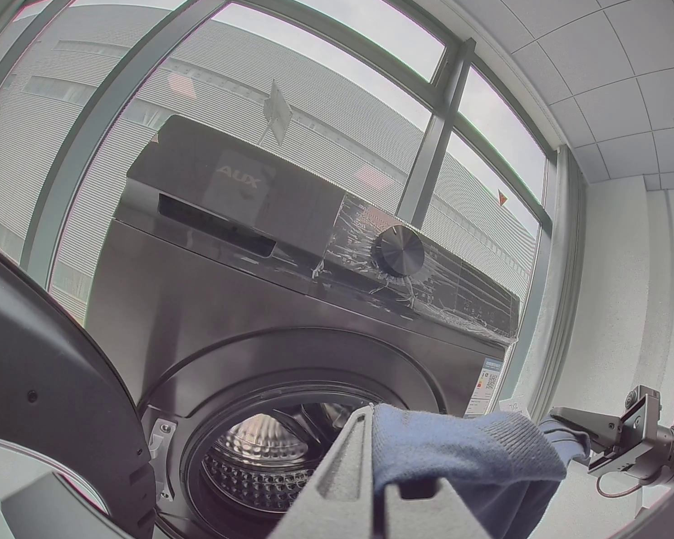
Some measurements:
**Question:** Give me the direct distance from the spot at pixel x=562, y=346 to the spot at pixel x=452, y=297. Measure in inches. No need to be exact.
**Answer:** 83 in

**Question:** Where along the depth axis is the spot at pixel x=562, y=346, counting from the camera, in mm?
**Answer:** 1360 mm

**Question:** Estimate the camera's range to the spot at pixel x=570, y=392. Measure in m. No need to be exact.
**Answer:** 1.26 m

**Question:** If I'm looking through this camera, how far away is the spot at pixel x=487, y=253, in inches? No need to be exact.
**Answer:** 56 in

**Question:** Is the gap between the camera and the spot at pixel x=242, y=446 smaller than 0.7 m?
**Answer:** Yes

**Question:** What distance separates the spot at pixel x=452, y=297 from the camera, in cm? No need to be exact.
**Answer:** 29 cm

